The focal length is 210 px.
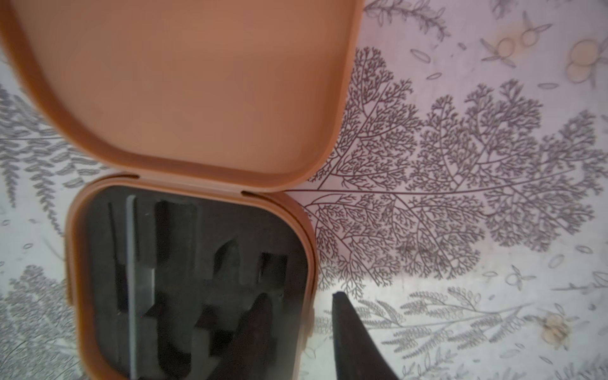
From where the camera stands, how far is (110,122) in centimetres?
7.7

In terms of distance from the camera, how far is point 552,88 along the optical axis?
0.09 metres

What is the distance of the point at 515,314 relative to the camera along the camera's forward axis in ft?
0.35

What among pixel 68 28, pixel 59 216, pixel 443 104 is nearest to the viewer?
pixel 68 28

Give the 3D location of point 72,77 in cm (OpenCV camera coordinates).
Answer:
(-7.9, -3.5, 7.3)

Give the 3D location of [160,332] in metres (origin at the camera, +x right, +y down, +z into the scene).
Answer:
(-0.062, 0.060, 0.095)

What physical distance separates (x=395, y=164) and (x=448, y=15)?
59 mm

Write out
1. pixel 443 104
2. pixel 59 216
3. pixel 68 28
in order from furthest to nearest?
pixel 59 216 → pixel 443 104 → pixel 68 28

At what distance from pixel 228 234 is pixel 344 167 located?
0.06 metres

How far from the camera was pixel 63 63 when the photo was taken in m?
0.07

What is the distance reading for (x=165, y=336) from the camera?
0.10 metres

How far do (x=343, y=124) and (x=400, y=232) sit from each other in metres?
0.06

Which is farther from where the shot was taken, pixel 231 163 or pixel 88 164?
pixel 88 164

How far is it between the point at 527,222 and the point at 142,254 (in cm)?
17.1

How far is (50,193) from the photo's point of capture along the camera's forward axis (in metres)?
0.11

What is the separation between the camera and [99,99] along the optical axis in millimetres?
75

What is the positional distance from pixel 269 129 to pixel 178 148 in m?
0.03

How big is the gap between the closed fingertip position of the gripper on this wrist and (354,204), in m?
0.05

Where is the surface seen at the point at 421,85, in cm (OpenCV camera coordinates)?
(5.2, -4.1, 9.2)

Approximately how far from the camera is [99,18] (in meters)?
0.07

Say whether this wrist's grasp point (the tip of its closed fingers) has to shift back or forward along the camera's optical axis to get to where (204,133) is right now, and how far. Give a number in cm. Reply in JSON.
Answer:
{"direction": "back", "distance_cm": 1.7}

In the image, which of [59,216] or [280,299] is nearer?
[280,299]

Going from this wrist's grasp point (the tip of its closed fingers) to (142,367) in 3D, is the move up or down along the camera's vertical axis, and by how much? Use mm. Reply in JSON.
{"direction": "down", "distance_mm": 25}

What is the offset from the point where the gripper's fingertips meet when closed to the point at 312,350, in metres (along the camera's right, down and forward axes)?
(0.006, 0.035, 0.024)

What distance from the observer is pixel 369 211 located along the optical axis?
0.10m

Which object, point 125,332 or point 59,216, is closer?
point 125,332

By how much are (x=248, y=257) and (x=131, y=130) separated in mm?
62
